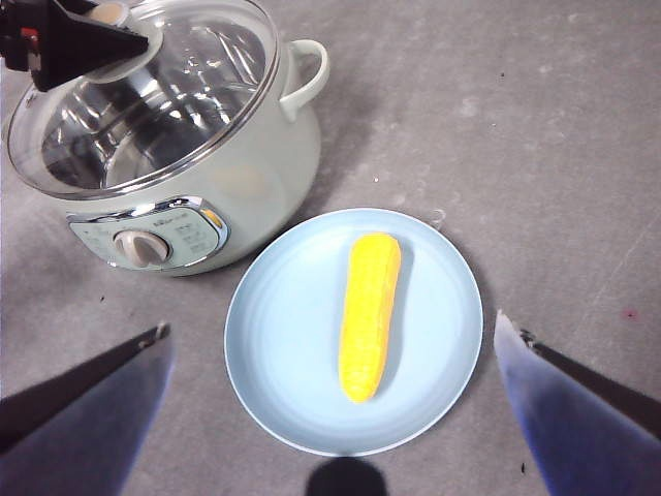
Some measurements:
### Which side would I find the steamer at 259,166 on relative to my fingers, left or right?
The steamer at 259,166? left.

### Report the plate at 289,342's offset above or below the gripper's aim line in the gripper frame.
Move 13.6 centimeters down.

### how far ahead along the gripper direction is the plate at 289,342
The plate at 289,342 is 20.7 centimeters ahead.

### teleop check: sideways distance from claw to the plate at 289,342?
My estimate is 3.9 centimeters to the left.

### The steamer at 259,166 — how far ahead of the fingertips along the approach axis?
About 24.3 centimeters.

